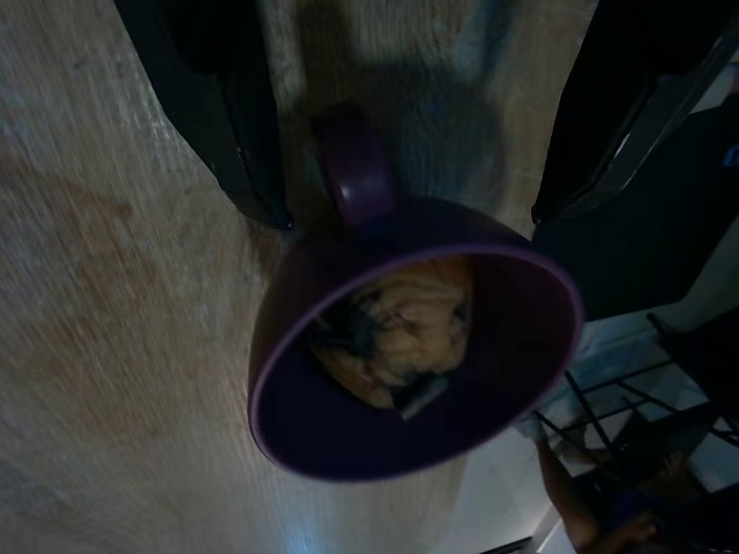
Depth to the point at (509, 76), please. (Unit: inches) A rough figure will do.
About 5 in
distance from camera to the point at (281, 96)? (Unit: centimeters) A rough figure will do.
About 12 cm
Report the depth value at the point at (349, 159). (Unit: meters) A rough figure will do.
About 0.08 m
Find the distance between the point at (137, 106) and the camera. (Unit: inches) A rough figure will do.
About 4 in
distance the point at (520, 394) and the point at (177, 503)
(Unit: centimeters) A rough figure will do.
About 19 cm
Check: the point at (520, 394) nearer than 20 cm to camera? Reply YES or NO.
YES
